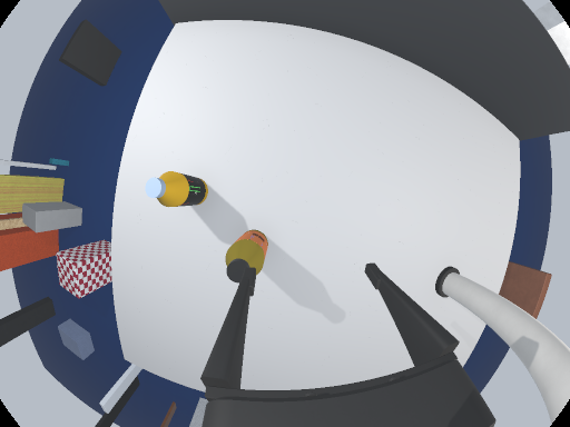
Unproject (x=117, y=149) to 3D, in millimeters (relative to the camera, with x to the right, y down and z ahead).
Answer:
(-1365, -521, 1291)

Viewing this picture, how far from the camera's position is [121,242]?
43.2cm

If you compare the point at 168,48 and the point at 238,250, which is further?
the point at 168,48

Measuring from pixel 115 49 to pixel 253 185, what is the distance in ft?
7.477

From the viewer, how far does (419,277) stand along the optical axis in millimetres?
458

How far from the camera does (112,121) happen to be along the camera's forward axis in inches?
50.05

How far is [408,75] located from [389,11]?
0.194 metres

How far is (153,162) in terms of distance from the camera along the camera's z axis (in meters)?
0.423

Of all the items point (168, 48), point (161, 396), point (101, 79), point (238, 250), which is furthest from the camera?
point (161, 396)

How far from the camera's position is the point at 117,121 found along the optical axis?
1.274 m

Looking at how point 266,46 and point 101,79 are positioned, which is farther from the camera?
point 101,79

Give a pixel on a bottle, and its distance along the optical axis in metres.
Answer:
(246, 254), 0.290 metres

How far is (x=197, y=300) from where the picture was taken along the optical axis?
0.447 m

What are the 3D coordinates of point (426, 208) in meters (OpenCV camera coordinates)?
(0.354, -0.012, 0.446)

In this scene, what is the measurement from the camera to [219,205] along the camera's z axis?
1.423 feet

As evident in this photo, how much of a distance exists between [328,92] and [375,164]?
195 millimetres

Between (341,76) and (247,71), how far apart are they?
22.2cm

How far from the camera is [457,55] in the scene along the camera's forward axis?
11.89 inches
